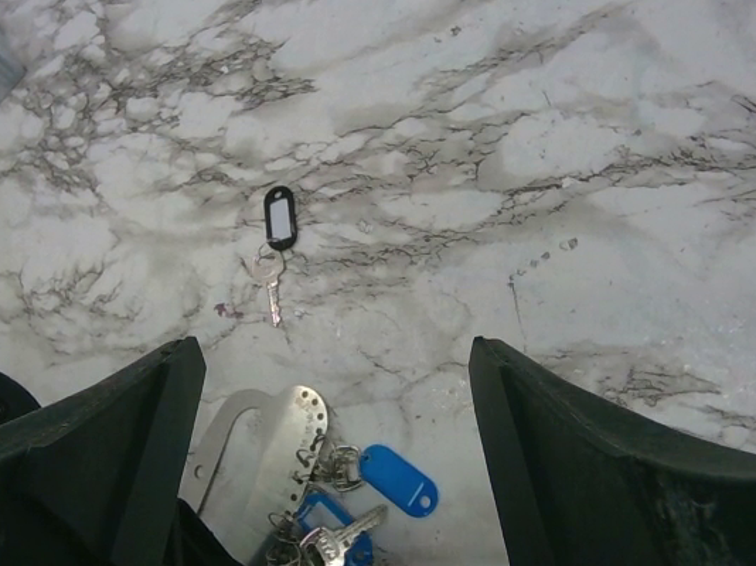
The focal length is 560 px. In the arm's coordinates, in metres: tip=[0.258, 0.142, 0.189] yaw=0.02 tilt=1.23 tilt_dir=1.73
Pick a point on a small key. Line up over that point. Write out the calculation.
Small key: at (326, 545)
Going straight down, the gripper lands at: (467, 412)
Offset right in the image ≈ -0.084 m
Offset up in the image ≈ -0.068 m
Image right, in the arm's axes = (cos(yaw), sin(yaw)) = (cos(0.02), sin(0.02)) = (1.000, 0.020)
Image up, in the arm's axes = (-sin(yaw), cos(yaw)) = (-0.020, 1.000)
Move = offset right × image right + offset up × image up = -0.084 × (1.000, 0.020) + (-0.068) × (-0.020, 1.000) = (-0.083, -0.070) m
Target = tip + move = (0.258, 0.142) + (-0.083, -0.070) = (0.175, 0.072) m
Length of the move = √((-0.083)² + (-0.070)²) = 0.109 m
Already lined up (within 0.02 m)? 0.109 ≥ 0.02, so no
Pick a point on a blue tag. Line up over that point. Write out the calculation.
Blue tag: at (385, 469)
Going straight down, the gripper lands at: (467, 412)
Offset right in the image ≈ -0.048 m
Offset up in the image ≈ -0.029 m
Image right, in the arm's axes = (cos(yaw), sin(yaw)) = (cos(0.02), sin(0.02)) = (1.000, 0.020)
Image up, in the arm's axes = (-sin(yaw), cos(yaw)) = (-0.020, 1.000)
Move = offset right × image right + offset up × image up = -0.048 × (1.000, 0.020) + (-0.029) × (-0.020, 1.000) = (-0.047, -0.030) m
Target = tip + move = (0.258, 0.142) + (-0.047, -0.030) = (0.211, 0.112) m
Length of the move = √((-0.047)² + (-0.030)²) = 0.056 m
Already lined up (within 0.02 m)? 0.056 ≥ 0.02, so no
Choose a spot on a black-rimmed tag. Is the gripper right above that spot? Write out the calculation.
Black-rimmed tag: at (279, 200)
Going straight down, the gripper lands at: (467, 412)
Offset right in the image ≈ -0.116 m
Offset up in the image ≈ 0.148 m
Image right, in the arm's axes = (cos(yaw), sin(yaw)) = (cos(0.02), sin(0.02)) = (1.000, 0.020)
Image up, in the arm's axes = (-sin(yaw), cos(yaw)) = (-0.020, 1.000)
Move = offset right × image right + offset up × image up = -0.116 × (1.000, 0.020) + 0.148 × (-0.020, 1.000) = (-0.119, 0.146) m
Target = tip + move = (0.258, 0.142) + (-0.119, 0.146) = (0.139, 0.288) m
Length of the move = √((-0.119)² + 0.146²) = 0.188 m
Lined up (within 0.02 m)? 0.188 ≥ 0.02, so no
